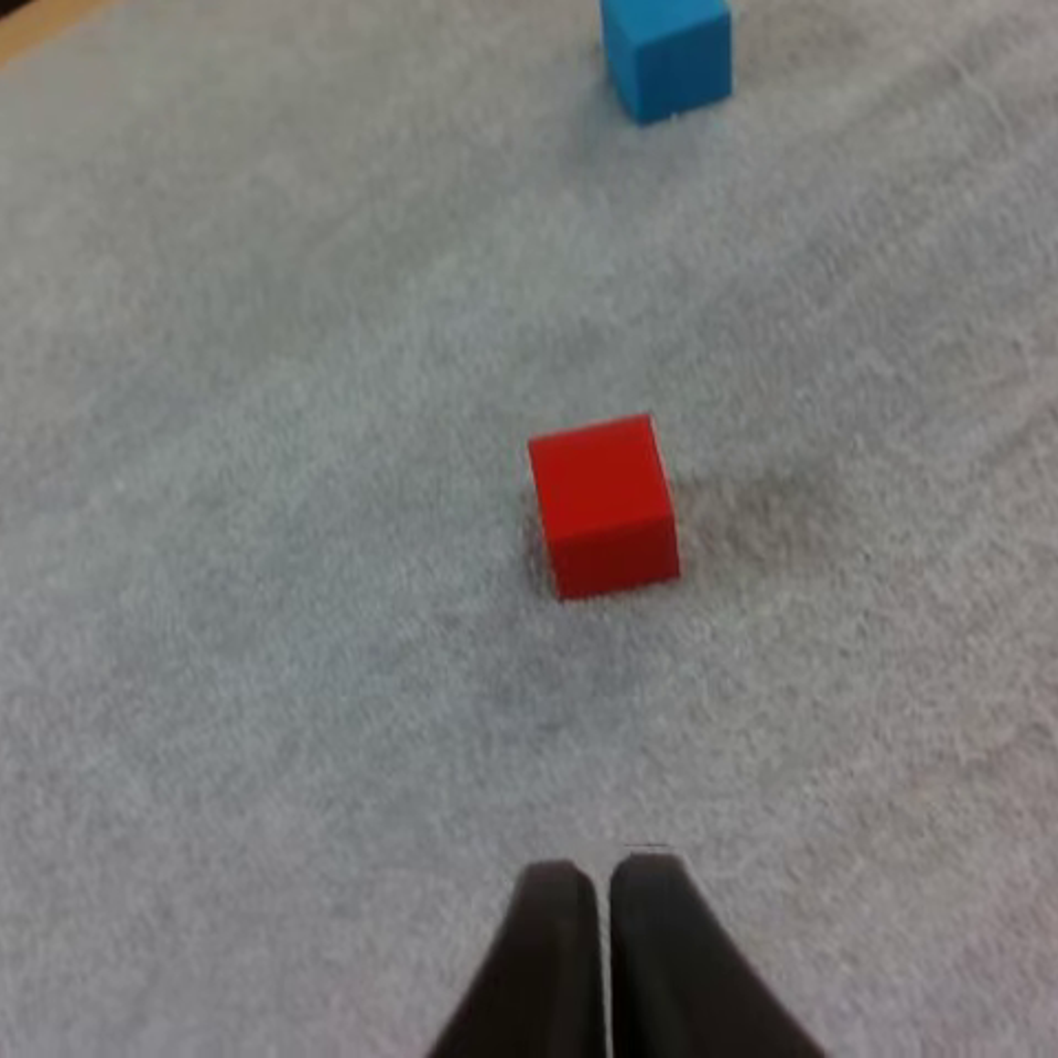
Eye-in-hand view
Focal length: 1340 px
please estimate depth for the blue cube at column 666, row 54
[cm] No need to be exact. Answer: About 50 cm
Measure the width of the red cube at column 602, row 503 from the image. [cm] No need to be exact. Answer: About 4 cm
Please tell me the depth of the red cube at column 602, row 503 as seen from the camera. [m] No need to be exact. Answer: About 0.39 m
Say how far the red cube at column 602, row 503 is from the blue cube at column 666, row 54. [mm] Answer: About 204 mm
